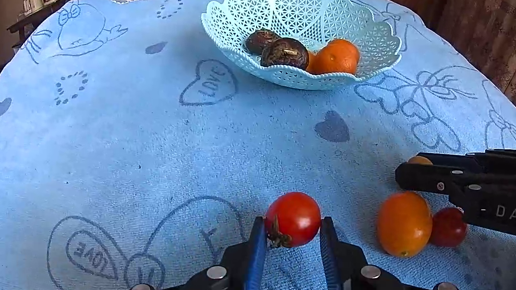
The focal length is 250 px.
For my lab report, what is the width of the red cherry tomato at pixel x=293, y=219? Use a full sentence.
Width-wise, the red cherry tomato at pixel x=293, y=219 comes in at 2.6cm.
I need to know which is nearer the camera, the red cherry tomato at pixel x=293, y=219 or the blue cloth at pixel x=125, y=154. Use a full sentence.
Of the two, the red cherry tomato at pixel x=293, y=219 and the blue cloth at pixel x=125, y=154, the one nearest the camera is the red cherry tomato.
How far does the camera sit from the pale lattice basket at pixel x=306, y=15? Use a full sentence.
From the lens, the pale lattice basket at pixel x=306, y=15 is about 31.2cm away.
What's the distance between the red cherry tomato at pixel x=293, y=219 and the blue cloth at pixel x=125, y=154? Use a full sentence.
The straight-line distance between the red cherry tomato at pixel x=293, y=219 and the blue cloth at pixel x=125, y=154 is 14.7cm.
